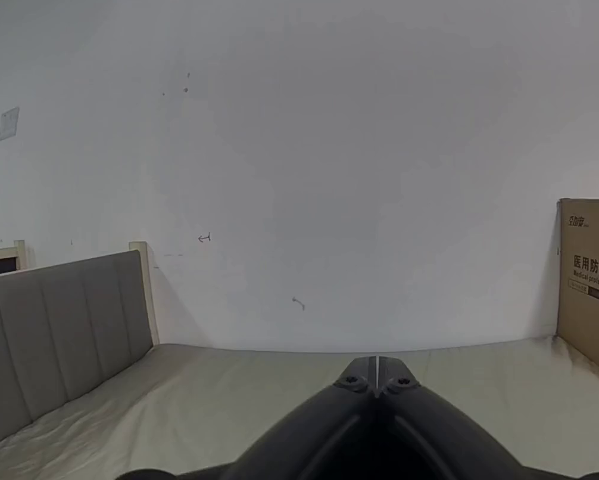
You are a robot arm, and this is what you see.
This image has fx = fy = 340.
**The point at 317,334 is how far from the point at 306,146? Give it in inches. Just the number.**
24.9

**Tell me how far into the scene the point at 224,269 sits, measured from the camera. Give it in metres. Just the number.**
1.193

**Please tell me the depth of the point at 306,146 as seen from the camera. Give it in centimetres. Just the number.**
109.3

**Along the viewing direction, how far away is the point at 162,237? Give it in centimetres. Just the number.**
123.5

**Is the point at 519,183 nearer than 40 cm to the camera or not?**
Nope.

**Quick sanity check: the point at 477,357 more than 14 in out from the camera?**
Yep.

